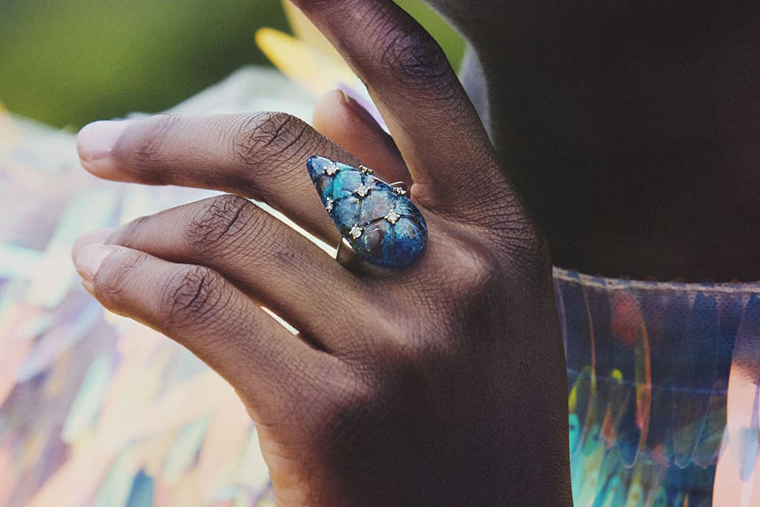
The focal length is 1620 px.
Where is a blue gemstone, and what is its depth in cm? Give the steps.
Pixel: (370, 214)
Edge pixels: (309, 158), (417, 256)
Apparent span = √((417 - 309)² + (256 - 158)²) = 146 px
Real span ≈ 2.7 cm
Distance = focal length × real span / apparent span = 1620 × 2.7 / 146 = 30.0 cm
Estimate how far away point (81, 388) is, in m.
0.398
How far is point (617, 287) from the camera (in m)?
0.372
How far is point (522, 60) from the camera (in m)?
0.359
